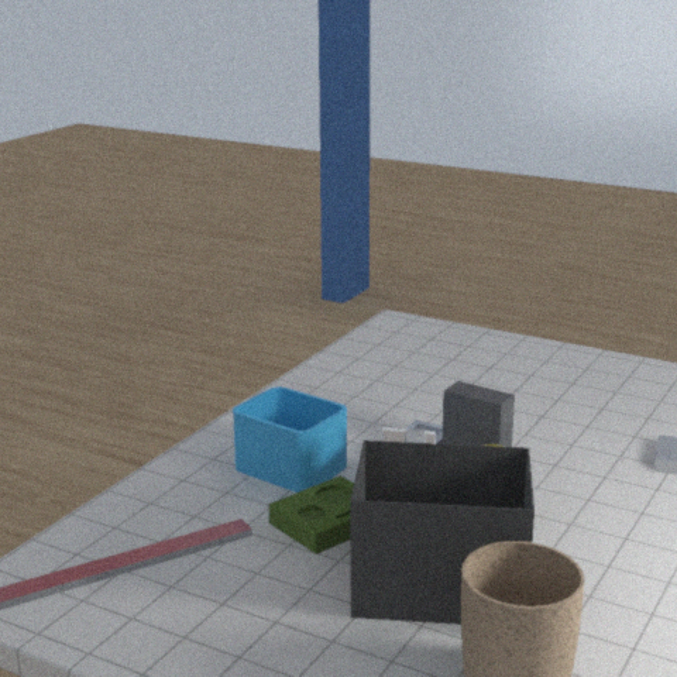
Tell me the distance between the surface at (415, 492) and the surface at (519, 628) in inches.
approx. 10.4 inches

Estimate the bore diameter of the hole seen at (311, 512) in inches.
approx. 1.2 inches

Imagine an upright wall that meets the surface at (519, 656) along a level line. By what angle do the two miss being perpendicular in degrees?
approx. 88 degrees

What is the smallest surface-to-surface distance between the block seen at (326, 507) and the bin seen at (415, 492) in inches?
approx. 0.8 inches

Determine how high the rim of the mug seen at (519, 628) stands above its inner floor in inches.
approx. 4.1 inches

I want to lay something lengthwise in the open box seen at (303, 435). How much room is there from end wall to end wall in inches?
approx. 3.9 inches

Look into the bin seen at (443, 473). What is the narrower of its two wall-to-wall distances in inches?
approx. 4.6 inches

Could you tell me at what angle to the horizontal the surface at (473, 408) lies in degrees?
approx. 90 degrees

